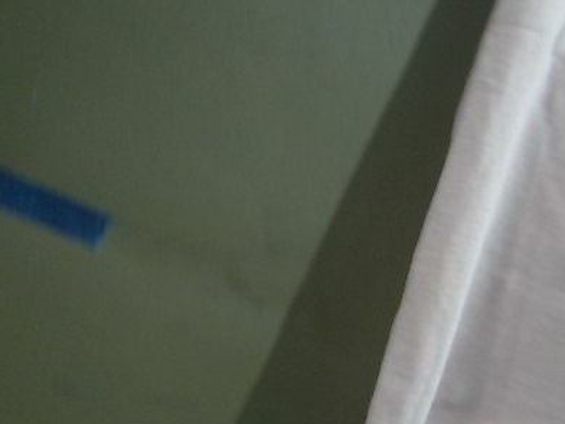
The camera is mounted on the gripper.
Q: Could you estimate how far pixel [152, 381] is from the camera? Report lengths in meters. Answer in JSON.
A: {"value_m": 0.22}
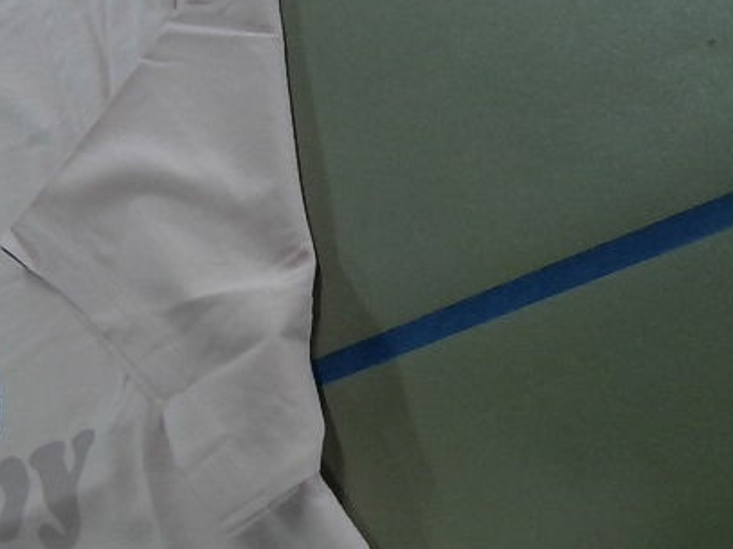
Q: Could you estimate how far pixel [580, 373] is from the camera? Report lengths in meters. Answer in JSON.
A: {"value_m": 0.26}
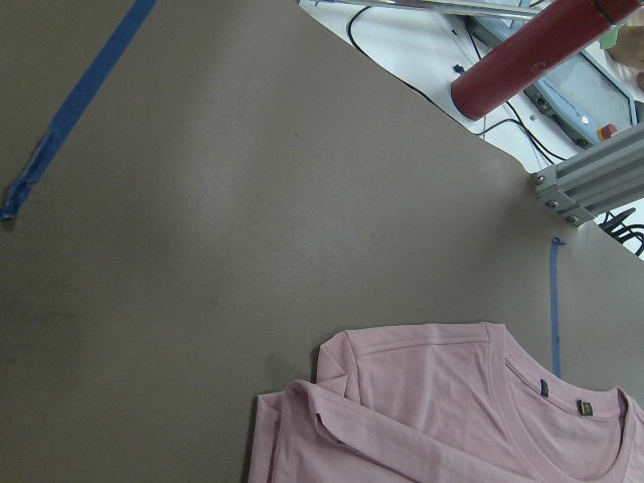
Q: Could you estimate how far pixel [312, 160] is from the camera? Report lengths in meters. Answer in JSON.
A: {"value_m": 0.32}
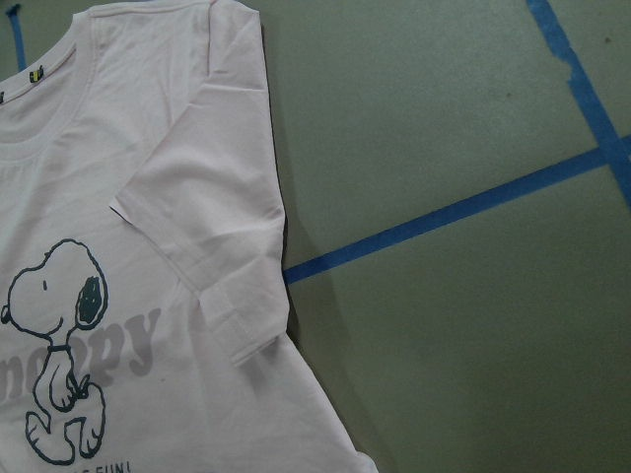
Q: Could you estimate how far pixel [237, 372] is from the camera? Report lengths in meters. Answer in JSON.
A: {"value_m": 0.30}
